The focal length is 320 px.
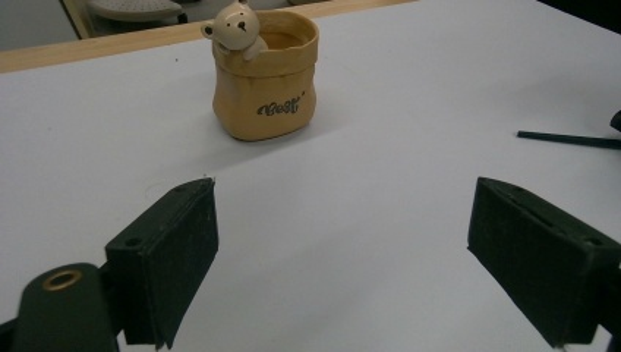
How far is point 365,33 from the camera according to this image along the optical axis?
41.4 centimetres

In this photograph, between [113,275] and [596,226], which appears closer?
[113,275]

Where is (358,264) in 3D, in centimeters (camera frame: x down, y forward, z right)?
(5.4, 19.5, 2.9)

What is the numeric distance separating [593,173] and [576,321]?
0.898 ft

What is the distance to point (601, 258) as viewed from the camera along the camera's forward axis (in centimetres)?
6.1

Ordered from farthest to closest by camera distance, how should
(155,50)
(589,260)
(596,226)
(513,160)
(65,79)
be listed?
(155,50) > (65,79) > (513,160) > (596,226) > (589,260)

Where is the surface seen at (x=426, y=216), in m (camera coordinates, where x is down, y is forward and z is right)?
(0.028, 0.223, 0.082)

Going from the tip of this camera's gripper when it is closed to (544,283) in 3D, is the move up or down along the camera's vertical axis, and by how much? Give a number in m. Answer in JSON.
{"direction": "down", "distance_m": 0.017}

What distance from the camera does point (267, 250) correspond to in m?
0.20

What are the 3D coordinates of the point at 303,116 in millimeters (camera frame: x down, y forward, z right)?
(-48, 260, -6)

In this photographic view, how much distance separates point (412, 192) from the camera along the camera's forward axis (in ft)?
0.78

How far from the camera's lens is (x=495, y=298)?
0.19 metres

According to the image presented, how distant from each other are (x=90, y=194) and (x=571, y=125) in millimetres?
422

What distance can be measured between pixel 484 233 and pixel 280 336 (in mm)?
119

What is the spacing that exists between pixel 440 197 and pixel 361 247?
3.05 inches

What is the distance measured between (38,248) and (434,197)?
26.0 centimetres

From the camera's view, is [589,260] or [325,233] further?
[325,233]

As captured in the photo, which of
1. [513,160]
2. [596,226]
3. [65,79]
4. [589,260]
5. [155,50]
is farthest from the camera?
[155,50]

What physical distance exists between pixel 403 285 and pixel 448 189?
9.1 centimetres

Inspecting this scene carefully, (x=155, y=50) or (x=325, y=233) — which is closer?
(x=325, y=233)

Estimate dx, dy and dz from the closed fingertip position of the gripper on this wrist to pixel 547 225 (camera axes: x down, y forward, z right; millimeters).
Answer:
(4, -42, 44)

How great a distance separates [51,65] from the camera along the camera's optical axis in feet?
1.15

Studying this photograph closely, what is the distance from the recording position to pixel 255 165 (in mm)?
245

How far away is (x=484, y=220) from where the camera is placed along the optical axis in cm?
9.1

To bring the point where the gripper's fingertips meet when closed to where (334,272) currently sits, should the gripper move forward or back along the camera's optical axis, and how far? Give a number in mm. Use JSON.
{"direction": "forward", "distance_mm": 77}

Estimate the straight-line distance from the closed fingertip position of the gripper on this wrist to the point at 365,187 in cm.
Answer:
12.8

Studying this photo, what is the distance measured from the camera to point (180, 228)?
7.6 cm
